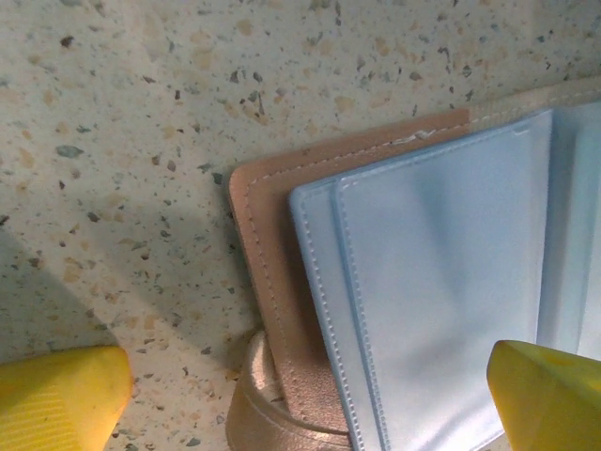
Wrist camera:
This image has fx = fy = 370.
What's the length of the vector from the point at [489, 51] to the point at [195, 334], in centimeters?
approximately 10.1cm
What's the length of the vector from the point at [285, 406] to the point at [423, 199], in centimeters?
approximately 7.1cm
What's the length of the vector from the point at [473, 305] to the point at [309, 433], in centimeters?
approximately 6.0cm
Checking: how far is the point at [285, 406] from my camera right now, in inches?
approximately 4.2in
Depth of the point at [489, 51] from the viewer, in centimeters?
approximately 8.8cm
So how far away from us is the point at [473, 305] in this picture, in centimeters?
approximately 10.9cm
